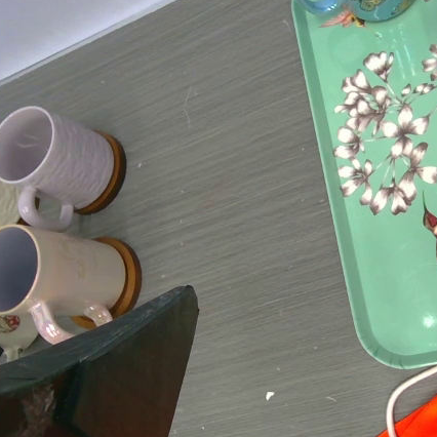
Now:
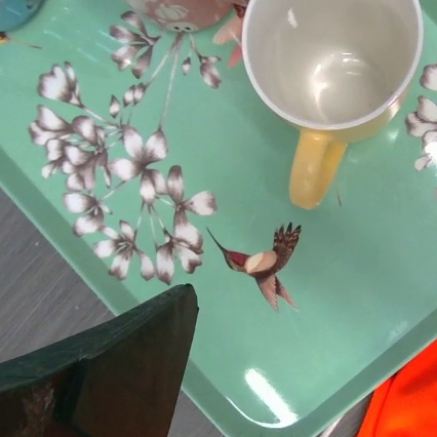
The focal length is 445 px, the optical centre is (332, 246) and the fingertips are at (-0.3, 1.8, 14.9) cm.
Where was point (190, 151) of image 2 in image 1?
out of view
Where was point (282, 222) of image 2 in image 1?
out of view
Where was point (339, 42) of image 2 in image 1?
out of view
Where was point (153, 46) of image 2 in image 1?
out of view
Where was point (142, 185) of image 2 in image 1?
[395, 144]
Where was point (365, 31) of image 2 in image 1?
out of view
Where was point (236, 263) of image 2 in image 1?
[429, 222]
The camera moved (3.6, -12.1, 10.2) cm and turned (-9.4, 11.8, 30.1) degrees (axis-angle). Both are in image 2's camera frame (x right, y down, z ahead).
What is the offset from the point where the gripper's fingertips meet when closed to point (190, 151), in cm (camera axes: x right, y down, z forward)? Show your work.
In image 1: out of view, so can't triangulate
Depth by eye ≈ 31.2 cm
Right of the camera = (x - centre x) · depth / focal length = (190 - 332) · 31.2 / 445 = -10.0 cm
Down from the camera = (y - centre y) · depth / focal length = (151 - 246) · 31.2 / 445 = -6.7 cm
Offset = (right, down, depth) - fingertips = (-10.0, -6.7, 31.2) - (-0.3, 1.8, 14.9) = (-9.7, -8.5, 16.3) cm
Would closing now pinch that exact spot? no
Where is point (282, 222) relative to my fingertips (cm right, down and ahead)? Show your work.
In image 1: out of view, so can't triangulate
Depth by eye ≈ 31.0 cm
Right of the camera = (x - centre x) · depth / focal length = (282 - 332) · 31.0 / 445 = -3.5 cm
Down from the camera = (y - centre y) · depth / focal length = (222 - 246) · 31.0 / 445 = -1.7 cm
Offset = (right, down, depth) - fingertips = (-3.5, -1.7, 31.0) - (-0.3, 1.8, 14.9) = (-3.2, -3.5, 16.1) cm
Would closing now pinch that exact spot? no
